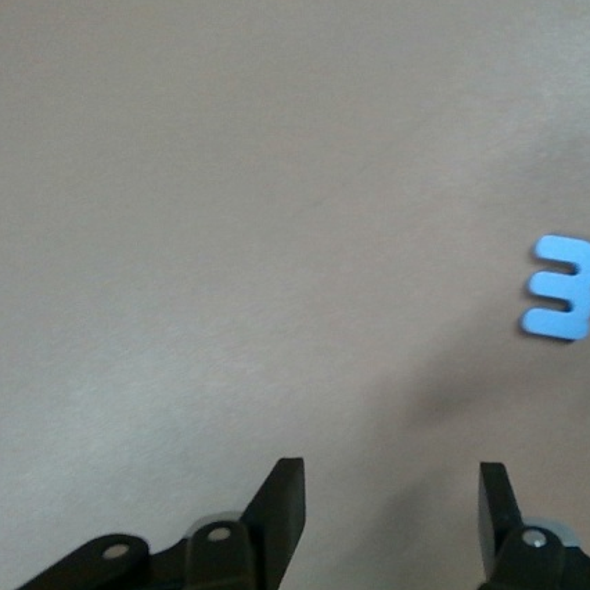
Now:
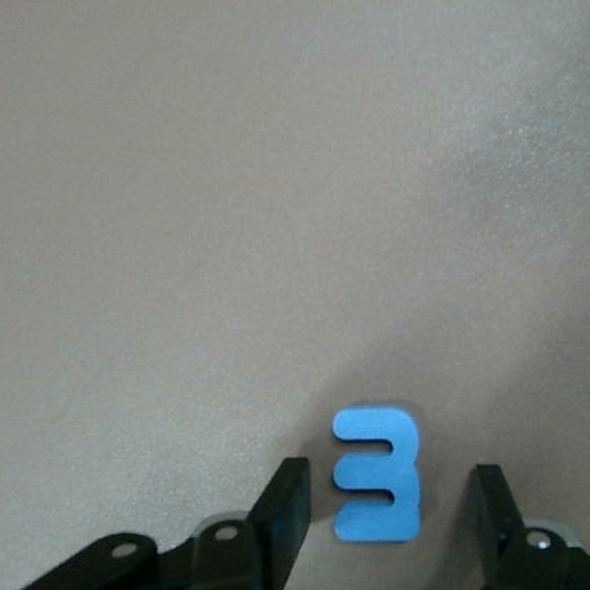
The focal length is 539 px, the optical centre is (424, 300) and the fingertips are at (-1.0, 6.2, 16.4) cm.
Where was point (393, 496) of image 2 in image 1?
[570, 306]
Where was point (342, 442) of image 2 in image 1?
[539, 260]
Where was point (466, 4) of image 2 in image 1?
out of view
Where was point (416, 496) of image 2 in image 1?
[589, 310]
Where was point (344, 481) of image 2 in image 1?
[535, 288]
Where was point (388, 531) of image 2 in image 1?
[563, 329]
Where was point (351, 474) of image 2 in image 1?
[541, 284]
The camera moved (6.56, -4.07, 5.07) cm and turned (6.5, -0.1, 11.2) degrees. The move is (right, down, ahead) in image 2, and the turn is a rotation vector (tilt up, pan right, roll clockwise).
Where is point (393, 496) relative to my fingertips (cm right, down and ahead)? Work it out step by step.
Same point in image 1: (570, 306)
Lens distortion: small
Without the rotation = (570, 306) rotated by (-6.5, 0.1, -11.2) degrees = (576, 338)
Shift in x = 576 − 393 = 183 px
Pixels from centre = 576 − 424 = 152 px
Depth = (focal length × move right − pixels from centre × move ahead) ÷ shift = (539 × 6.56 − 152 × 5.07) ÷ 183 = (3535.84 − 770.64) ÷ 183 = 2765.2 ÷ 183 = 15.1 cm
Right of the camera = (x − centre x) × depth ÷ focal length = (393 − 424) × 15.1 ÷ 539 = -0.9 cm
Down from the camera = (y − centre y) × depth ÷ focal length = (496 − 300) × 15.1 ÷ 539 = 5.5 cm
From the fingertips = (right, down, depth) − fingertips = (-0.9, 5.5, 15.1) − (-1.0, 6.2, 16.4) = (0.1, -0.7, -1.3) cm
If I closed now, would that point be between the fingertips? yes
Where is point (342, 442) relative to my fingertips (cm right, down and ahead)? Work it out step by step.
Same point in image 1: (539, 260)
Lens distortion: small
Without the rotation = (539, 260) rotated by (-6.5, 0.1, -11.2) degrees = (536, 299)
Shift in x = 536 − 342 = 194 px
Pixels from centre = 536 − 424 = 112 px
Depth = (focal length × move right − pixels from centre × move ahead) ÷ shift = (539 × 6.56 − 112 × 5.07) ÷ 194 = (3535.84 − 567.84) ÷ 194 = 2968 ÷ 194 = 15.3 cm
Right of the camera = (x − centre x) × depth ÷ focal length = (342 − 424) × 15.3 ÷ 539 = -2.3 cm
Down from the camera = (y − centre y) × depth ÷ focal length = (442 − 300) × 15.3 ÷ 539 = 4.0 cm
From the fingertips = (right, down, depth) − fingertips = (-2.3, 4.0, 15.3) − (-1.0, 6.2, 16.4) = (-1.3, -2.2, -1.1) cm
If I closed now, would that point be between the fingertips? no
